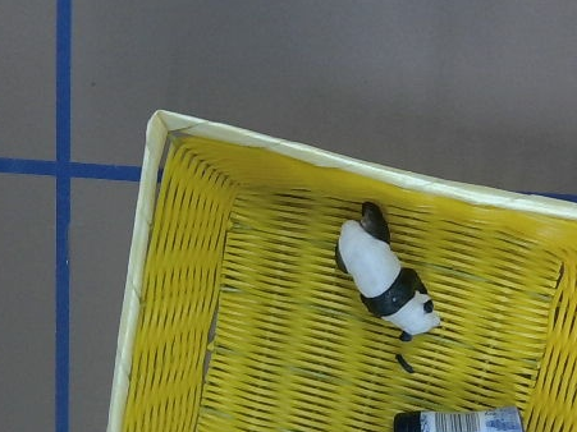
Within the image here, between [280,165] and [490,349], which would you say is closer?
[280,165]

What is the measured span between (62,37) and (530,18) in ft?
0.99

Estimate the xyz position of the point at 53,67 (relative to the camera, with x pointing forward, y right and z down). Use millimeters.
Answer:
(410, -156, -99)

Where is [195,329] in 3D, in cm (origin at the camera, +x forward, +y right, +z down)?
(39.0, -6.1, 7.4)

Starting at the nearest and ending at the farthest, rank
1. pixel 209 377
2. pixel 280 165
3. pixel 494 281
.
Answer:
pixel 280 165 → pixel 494 281 → pixel 209 377

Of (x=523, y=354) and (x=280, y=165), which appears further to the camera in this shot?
(x=523, y=354)

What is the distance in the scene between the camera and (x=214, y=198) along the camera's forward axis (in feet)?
1.23

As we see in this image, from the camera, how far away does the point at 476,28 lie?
0.37 m

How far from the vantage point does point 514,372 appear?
14.71 inches

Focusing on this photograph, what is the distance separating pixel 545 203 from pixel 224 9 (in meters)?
0.23

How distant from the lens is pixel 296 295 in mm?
392

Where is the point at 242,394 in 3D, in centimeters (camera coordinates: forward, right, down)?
(40.3, -3.1, 12.2)

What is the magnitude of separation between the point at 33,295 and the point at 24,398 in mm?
78

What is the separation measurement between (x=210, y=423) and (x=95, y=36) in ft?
0.89

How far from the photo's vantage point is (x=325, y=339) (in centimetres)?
39.4

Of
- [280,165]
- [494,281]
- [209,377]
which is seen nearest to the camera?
[280,165]

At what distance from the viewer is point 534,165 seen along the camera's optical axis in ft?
1.21

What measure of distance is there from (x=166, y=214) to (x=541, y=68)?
0.25 meters

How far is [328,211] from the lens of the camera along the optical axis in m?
0.38

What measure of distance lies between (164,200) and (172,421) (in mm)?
152

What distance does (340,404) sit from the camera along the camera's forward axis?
395 mm

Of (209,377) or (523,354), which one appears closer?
(523,354)

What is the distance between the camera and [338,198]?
380mm
